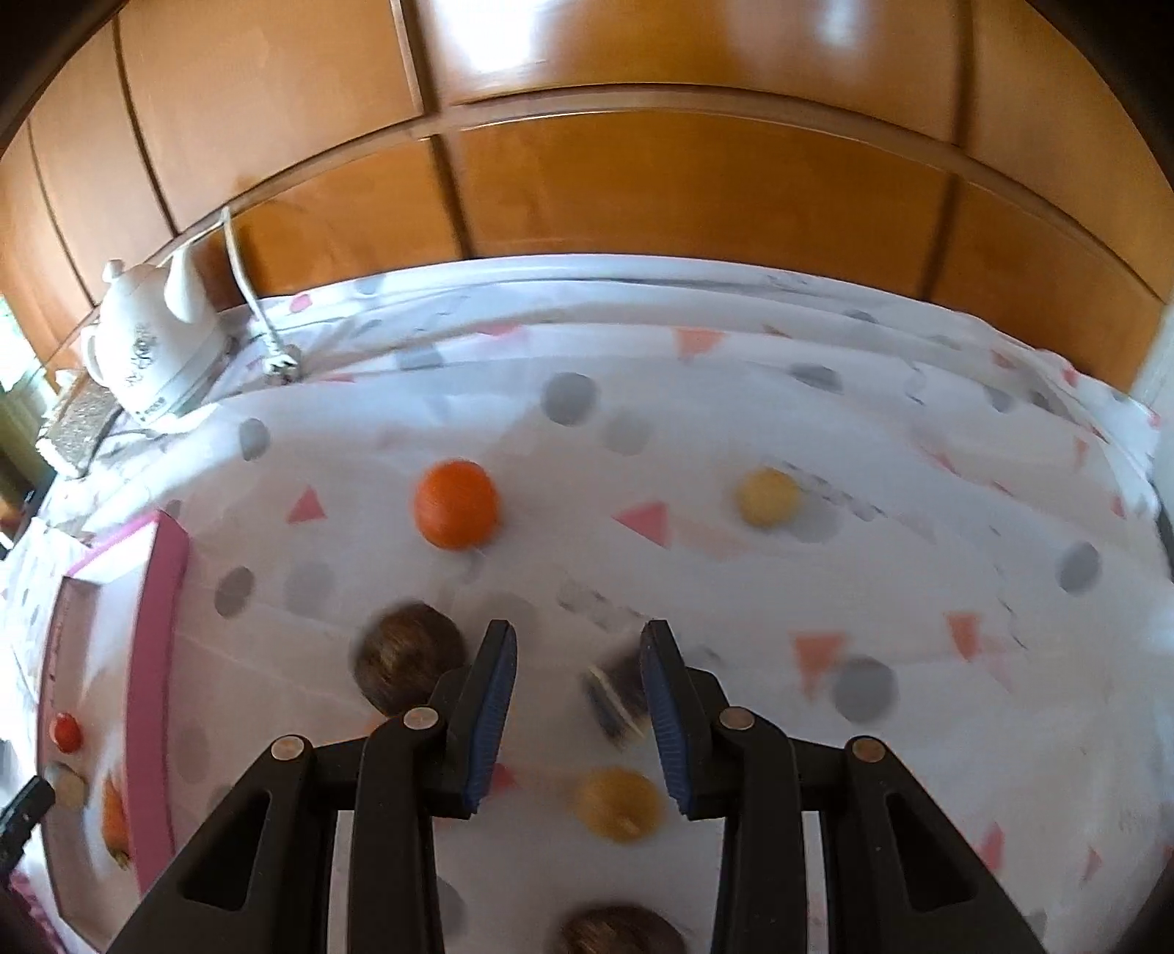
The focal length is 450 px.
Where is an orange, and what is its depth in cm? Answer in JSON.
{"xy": [454, 505], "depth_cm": 18.0}
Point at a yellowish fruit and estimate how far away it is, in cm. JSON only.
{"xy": [768, 494], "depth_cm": 18.3}
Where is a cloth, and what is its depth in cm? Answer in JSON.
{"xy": [706, 382], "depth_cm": 22.7}
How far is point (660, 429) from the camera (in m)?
0.228
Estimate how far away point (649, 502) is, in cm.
20.7
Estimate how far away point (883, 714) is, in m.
0.136
